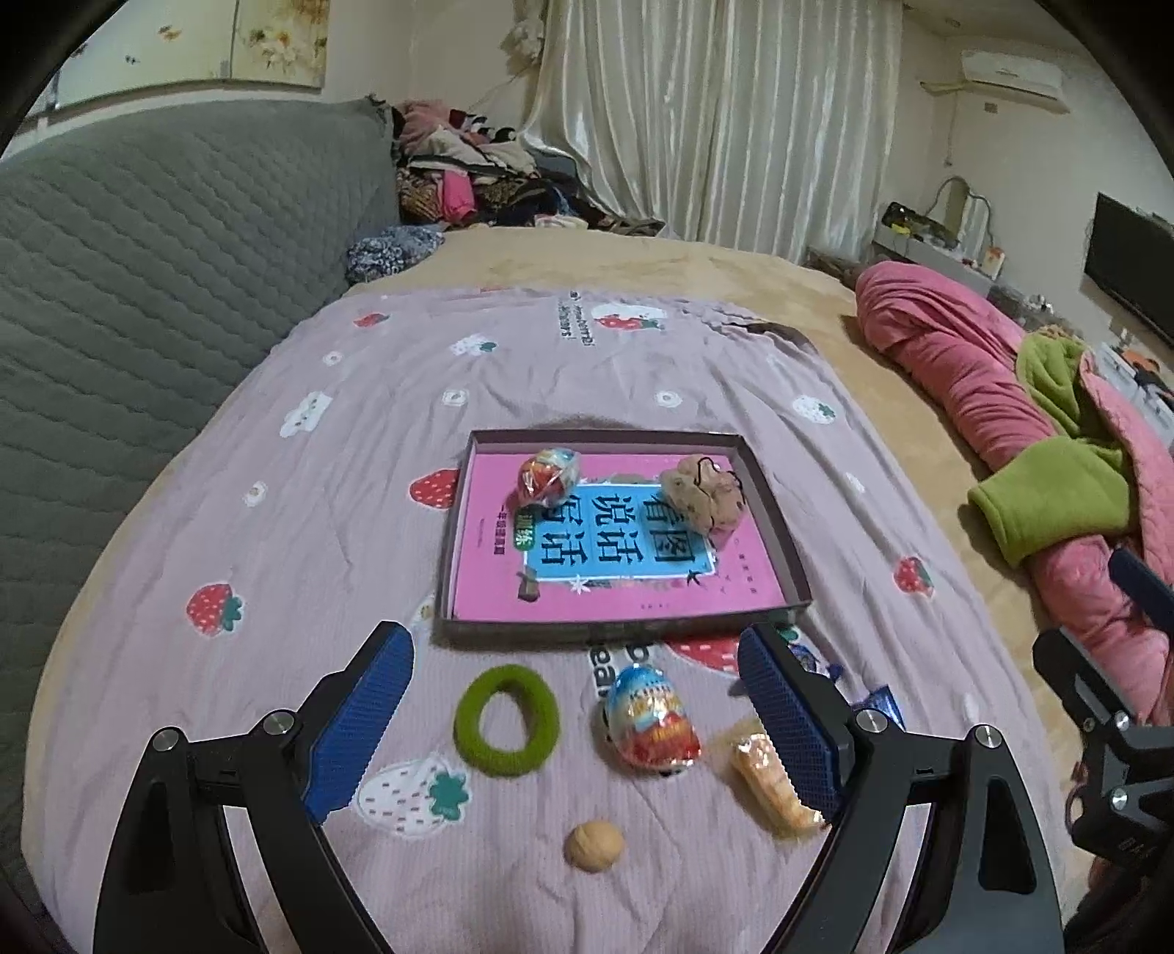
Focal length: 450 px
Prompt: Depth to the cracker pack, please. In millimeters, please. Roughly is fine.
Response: 232 millimetres.

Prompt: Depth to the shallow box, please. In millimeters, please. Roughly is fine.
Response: 403 millimetres.

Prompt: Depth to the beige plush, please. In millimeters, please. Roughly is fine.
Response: 411 millimetres.

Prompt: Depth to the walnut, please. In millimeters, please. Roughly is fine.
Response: 215 millimetres.

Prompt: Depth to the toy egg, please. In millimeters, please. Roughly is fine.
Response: 410 millimetres.

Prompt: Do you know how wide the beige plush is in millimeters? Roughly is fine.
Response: 84 millimetres.

